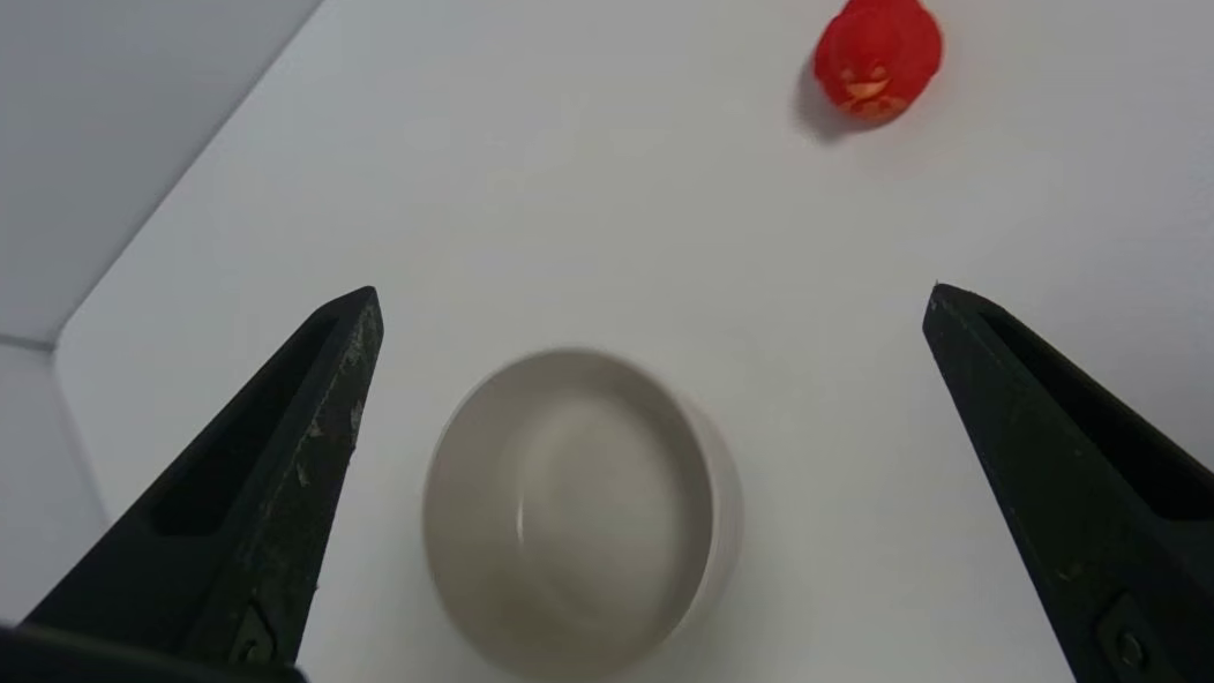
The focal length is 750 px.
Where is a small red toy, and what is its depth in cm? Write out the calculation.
Pixel: (877, 55)
Opposite edges: (836, 105), (920, 3)
Apparent size = sqrt((920 - 836)^2 + (105 - 3)^2) = 132 px
True size: about 4.8 cm
Depth = focal length * true size / apparent size = 750 * 4.8 / 132 = 27.3 cm
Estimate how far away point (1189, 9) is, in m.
0.249
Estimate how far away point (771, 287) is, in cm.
29.0
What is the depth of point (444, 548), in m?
0.271
